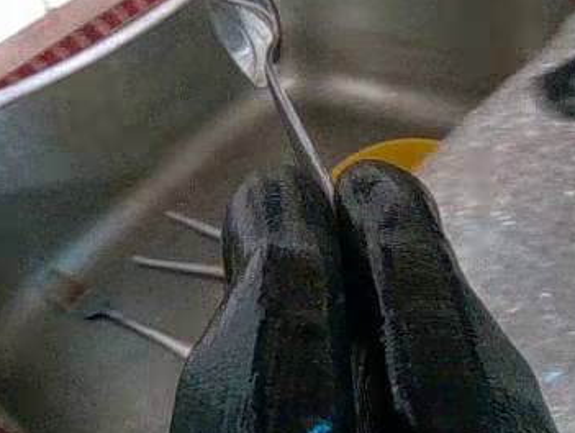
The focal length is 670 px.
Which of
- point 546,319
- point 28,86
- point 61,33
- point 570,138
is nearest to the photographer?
point 546,319

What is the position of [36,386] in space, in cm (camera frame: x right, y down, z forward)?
(-16.4, 11.1, 43.8)

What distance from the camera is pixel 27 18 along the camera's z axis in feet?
1.727

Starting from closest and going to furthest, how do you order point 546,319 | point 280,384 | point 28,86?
1. point 280,384
2. point 546,319
3. point 28,86

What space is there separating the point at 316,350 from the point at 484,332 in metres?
0.018

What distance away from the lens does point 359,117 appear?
574 millimetres

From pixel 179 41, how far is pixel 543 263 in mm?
400

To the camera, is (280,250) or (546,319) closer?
(280,250)

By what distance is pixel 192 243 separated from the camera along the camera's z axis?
51.8cm

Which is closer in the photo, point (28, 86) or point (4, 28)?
point (28, 86)

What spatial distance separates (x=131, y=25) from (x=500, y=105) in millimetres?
328

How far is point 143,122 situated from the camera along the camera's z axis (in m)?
0.528

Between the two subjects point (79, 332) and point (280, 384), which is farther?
point (79, 332)

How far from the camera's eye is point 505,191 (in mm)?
217

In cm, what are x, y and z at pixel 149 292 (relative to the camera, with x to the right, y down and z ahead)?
(-10.2, 5.6, 49.4)

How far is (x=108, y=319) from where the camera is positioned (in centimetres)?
48.5

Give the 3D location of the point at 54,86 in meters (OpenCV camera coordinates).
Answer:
(-0.166, -0.093, 0.464)

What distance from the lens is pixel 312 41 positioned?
580 mm

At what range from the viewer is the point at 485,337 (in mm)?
67

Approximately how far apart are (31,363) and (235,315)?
0.431 metres

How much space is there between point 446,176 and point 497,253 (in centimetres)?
3.8

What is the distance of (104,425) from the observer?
41.5 cm

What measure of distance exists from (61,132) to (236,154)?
15.6cm
